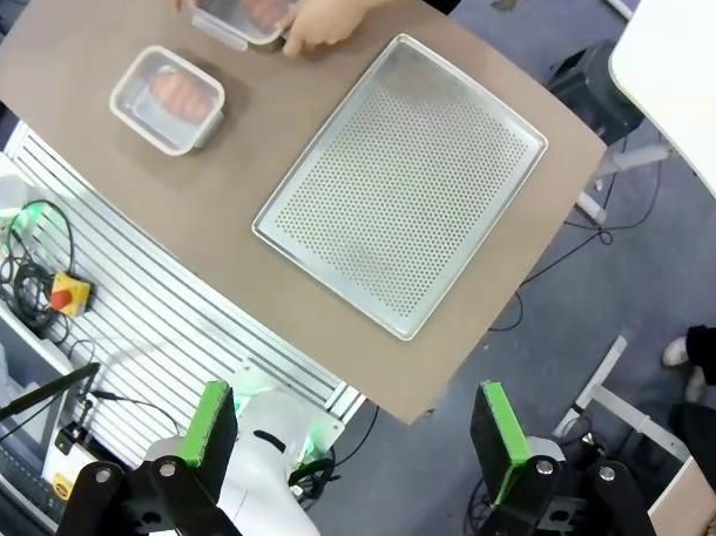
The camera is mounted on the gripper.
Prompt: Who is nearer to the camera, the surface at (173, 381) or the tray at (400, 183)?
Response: tray at (400, 183)

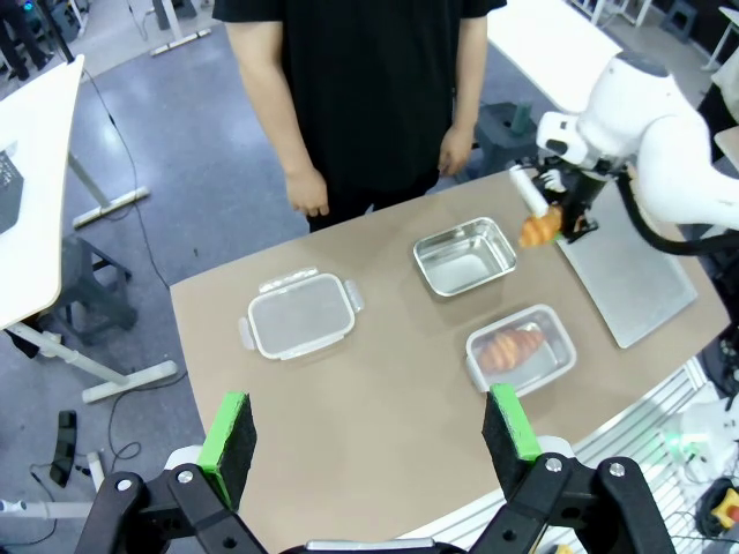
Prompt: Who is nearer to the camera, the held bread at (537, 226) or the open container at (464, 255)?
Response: held bread

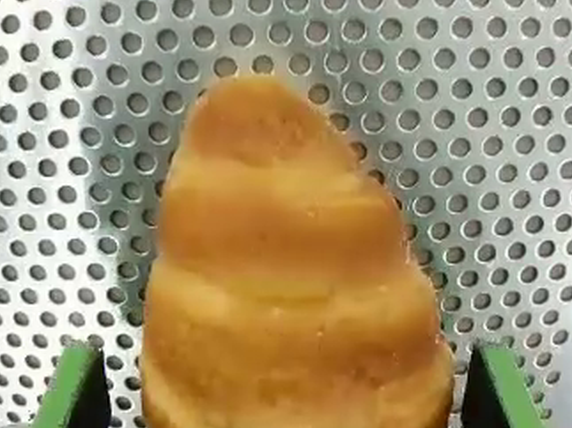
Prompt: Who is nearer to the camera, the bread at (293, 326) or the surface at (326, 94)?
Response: bread at (293, 326)

